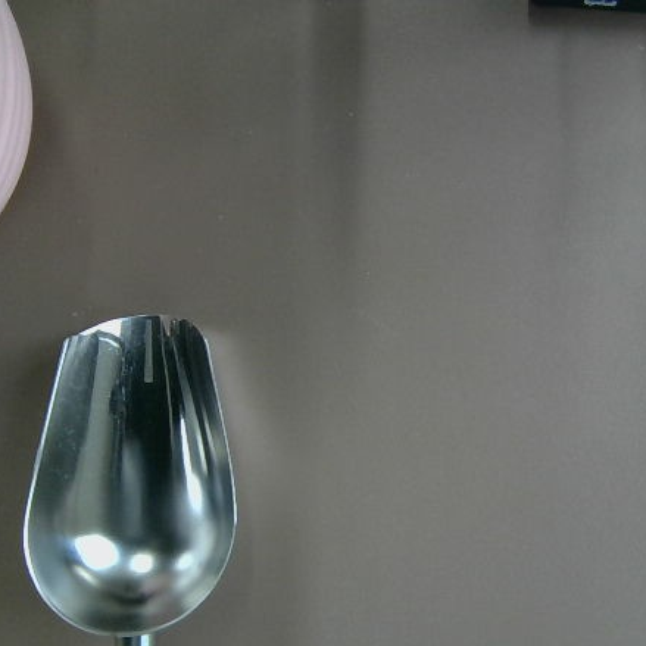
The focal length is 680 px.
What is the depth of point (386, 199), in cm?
34.4
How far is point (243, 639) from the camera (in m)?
0.35
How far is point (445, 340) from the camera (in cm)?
34.7
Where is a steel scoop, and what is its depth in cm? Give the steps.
Pixel: (128, 487)
Edges: (109, 634), (169, 318)
Span in the image = sqrt((169 - 109)^2 + (634 - 318)^2) = 322 px
Actual span ≈ 14.9 cm
Distance from the camera = focal length * actual span / span in the image = 680 * 14.9 / 322 = 31.5 cm
